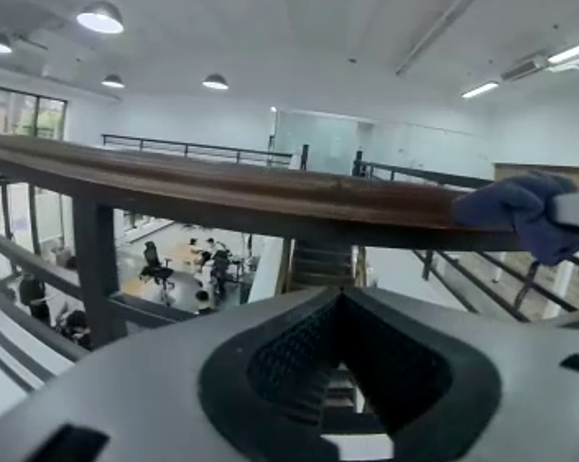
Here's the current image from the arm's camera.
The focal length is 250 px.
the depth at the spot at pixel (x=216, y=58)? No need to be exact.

Approximately 562 centimeters.

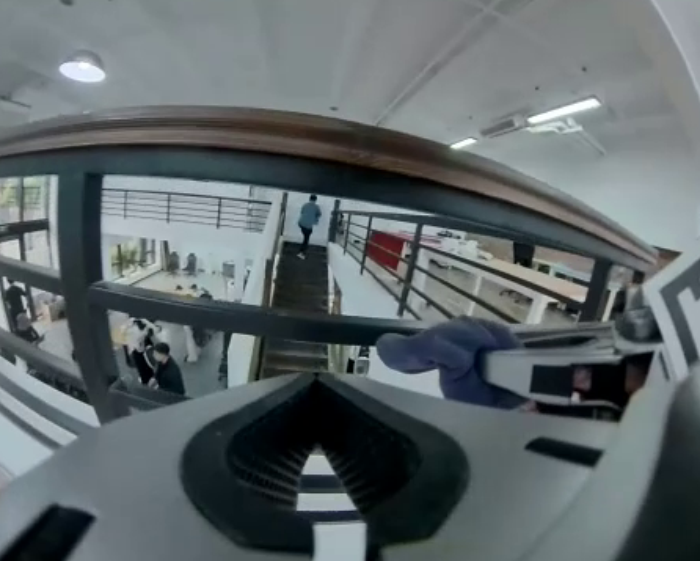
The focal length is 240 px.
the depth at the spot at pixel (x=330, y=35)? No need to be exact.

Approximately 256 centimeters.

